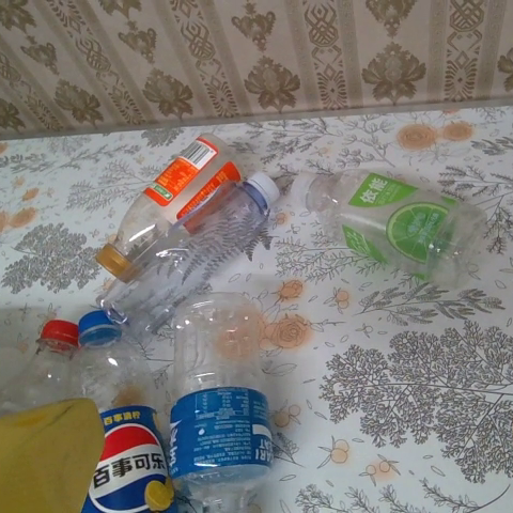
[request] In a depth visualization where nearer surfaces are drawn brighter, which would appear darker, the blue-label bottle at column 217, row 418 or the orange-label bottle at column 172, row 198?
[reply] the orange-label bottle
[request] Which way, right or left, should the robot turn its wrist to bring the red-capped bottle at column 49, row 353 to the middle of the picture?
[reply] left
[request] With pixel columns counted from the left edge, is the centre column minus the lime-label bottle at column 407, row 224's column negative or positive?
[reply] negative
[request] When the red-capped bottle at column 49, row 353 is spotted before the lime-label bottle at column 407, row 224 during a straight side-to-side glance across the photo, toward which side, right or left, is the glance moving?
[reply] right
[request] If the photo were a map with north at the top, would the Pepsi bottle at column 129, row 470 be north of the lime-label bottle at column 407, row 224?
[reply] no
[request] Would a student be correct in claiming the camera is closer to the blue-label bottle at column 217, row 418 than to the orange-label bottle at column 172, row 198?
[reply] yes
